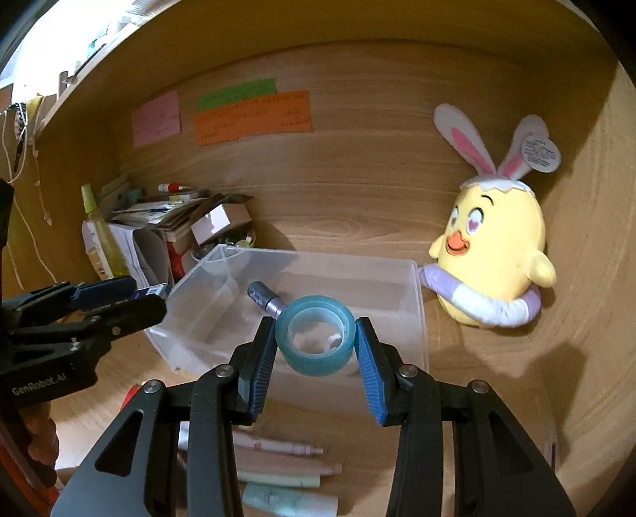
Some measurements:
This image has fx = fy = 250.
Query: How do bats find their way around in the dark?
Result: Many bats make high-pitched calls and listen for the echoes.
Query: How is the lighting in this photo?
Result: Bright, with soft shadows
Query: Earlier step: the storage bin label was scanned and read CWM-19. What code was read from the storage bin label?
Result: CWM-19
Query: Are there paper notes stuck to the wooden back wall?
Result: Yes, there are paper notes stuck to the wall.
Query: Pixel (334, 289) vs the yellow chick plush at (493, 254): is the first one farther from the camera? (Y/N)
Result: Y.
Query: depth check: the spot at (264, 300) vs pixel (159, 142), which is farther
Result: The farther one is pixel (159, 142).
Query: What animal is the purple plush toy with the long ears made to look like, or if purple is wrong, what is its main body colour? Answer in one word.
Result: Yellow
